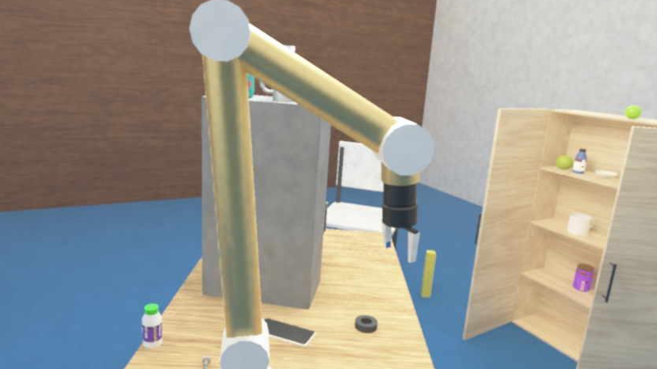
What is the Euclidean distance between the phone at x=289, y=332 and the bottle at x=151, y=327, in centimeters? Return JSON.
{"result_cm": 34}
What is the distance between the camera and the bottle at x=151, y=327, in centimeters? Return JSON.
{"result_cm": 111}
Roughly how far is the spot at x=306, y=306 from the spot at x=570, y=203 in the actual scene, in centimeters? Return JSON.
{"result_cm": 173}
